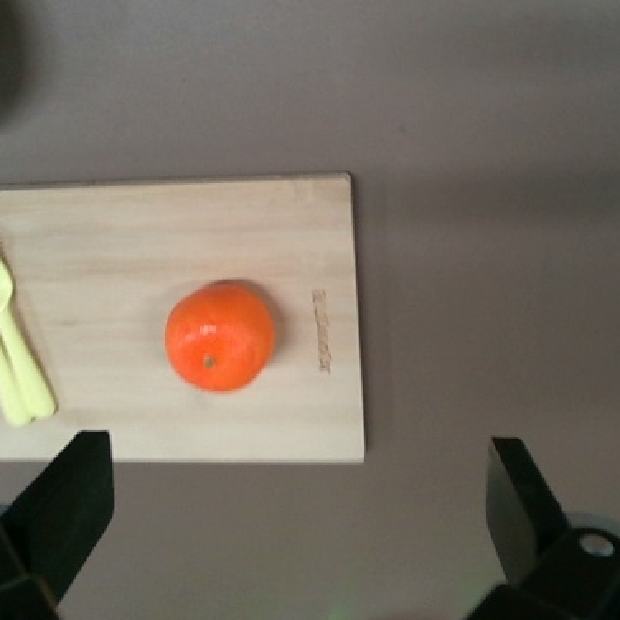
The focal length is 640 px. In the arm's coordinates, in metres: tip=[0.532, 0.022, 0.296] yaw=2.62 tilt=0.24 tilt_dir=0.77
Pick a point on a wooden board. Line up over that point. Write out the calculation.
Wooden board: pixel (103, 258)
Spot straight below the gripper: (355, 183)
Offset right in the image ~ -0.186 m
Offset up in the image ~ -0.054 m
Image right, in the arm's axes = (cos(yaw), sin(yaw)) = (cos(2.62), sin(2.62)) = (-0.867, 0.498)
Image up, in the arm's axes = (-sin(yaw), cos(yaw)) = (-0.498, -0.867)
Move = offset right * image right + offset up * image up = -0.186 * (-0.867, 0.498) + (-0.054) * (-0.498, -0.867) = (0.188, -0.046) m
Goal = tip + move = (0.532, 0.022) + (0.188, -0.046) = (0.720, -0.024) m
Distance to move = sqrt(0.188**2 + (-0.046)**2) = 0.194 m
Lined up before the move (within 0.02 m)? 0.194 >= 0.02, so no
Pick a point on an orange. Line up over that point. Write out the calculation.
Orange: pixel (221, 327)
Spot straight below the gripper: (355, 183)
Offset right in the image ~ -0.087 m
Offset up in the image ~ -0.083 m
Image right, in the arm's axes = (cos(yaw), sin(yaw)) = (cos(2.62), sin(2.62)) = (-0.867, 0.498)
Image up, in the arm's axes = (-sin(yaw), cos(yaw)) = (-0.498, -0.867)
Move = offset right * image right + offset up * image up = -0.087 * (-0.867, 0.498) + (-0.083) * (-0.498, -0.867) = (0.117, 0.029) m
Goal = tip + move = (0.532, 0.022) + (0.117, 0.029) = (0.649, 0.051) m
Distance to move = sqrt(0.117**2 + 0.029**2) = 0.121 m
Lined up before the move (within 0.02 m)? 0.121 >= 0.02, so no
